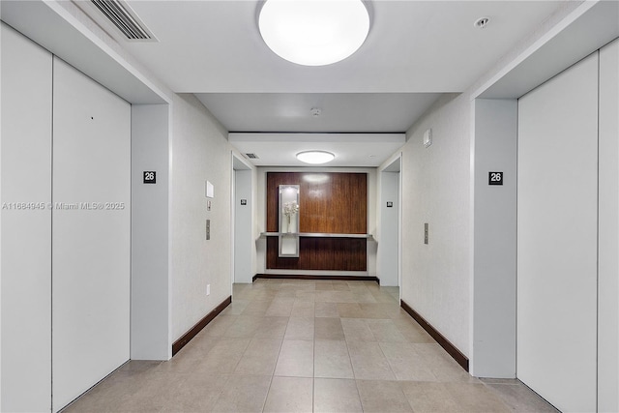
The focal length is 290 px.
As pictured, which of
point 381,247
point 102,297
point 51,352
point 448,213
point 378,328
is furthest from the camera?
point 381,247

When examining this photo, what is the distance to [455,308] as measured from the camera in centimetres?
273

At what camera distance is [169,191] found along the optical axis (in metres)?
2.61

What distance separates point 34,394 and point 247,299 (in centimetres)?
309

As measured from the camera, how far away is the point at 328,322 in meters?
3.66

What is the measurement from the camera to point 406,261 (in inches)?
169

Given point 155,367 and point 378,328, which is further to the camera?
point 378,328

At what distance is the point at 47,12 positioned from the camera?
1444 millimetres

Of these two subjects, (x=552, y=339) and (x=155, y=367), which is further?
(x=155, y=367)

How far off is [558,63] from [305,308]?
3.81 meters

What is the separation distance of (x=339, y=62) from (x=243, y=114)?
194cm

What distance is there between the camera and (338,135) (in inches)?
174

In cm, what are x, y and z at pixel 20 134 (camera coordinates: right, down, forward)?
(-165, -41, 165)

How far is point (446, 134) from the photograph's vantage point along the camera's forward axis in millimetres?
2965

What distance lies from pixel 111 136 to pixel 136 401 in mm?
2036

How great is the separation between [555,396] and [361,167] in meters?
5.01

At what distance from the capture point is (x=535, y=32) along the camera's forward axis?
175 centimetres

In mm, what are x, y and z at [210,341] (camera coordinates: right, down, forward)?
(-1042, 1423, 3033)

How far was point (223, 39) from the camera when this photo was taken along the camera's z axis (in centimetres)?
186

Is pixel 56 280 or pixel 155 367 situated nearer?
pixel 56 280

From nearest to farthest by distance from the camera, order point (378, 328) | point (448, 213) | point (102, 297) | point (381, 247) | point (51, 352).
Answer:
point (51, 352) → point (102, 297) → point (448, 213) → point (378, 328) → point (381, 247)

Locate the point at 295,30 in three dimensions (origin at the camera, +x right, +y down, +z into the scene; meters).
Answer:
(-0.08, -1.03, 1.68)

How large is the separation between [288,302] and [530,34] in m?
4.16
